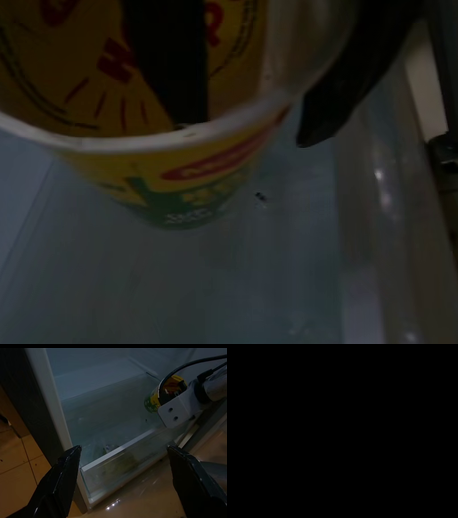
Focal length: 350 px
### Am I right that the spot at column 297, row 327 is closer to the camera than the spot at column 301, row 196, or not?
Yep

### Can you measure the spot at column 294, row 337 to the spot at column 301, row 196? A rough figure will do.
0.14 m

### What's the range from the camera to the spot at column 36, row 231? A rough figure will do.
0.30 m

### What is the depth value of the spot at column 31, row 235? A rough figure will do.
0.29 m

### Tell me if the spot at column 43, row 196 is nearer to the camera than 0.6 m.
Yep

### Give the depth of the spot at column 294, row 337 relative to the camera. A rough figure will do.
0.30 m

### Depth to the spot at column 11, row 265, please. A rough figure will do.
0.28 m

